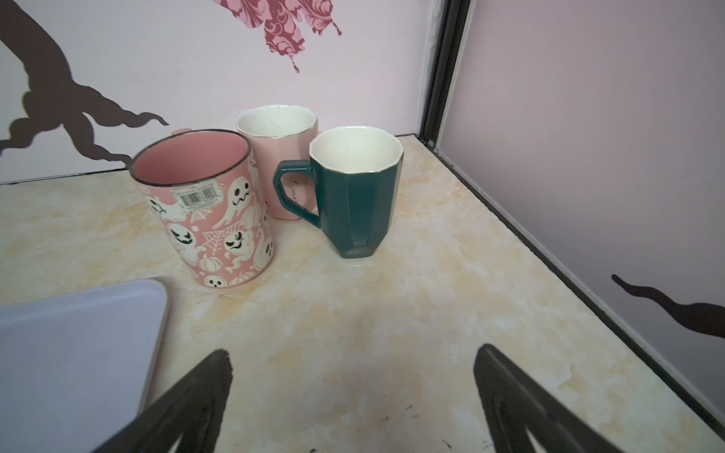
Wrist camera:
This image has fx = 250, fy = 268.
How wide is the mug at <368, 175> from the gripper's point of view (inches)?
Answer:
4 in.
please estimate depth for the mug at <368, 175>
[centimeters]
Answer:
21 cm.
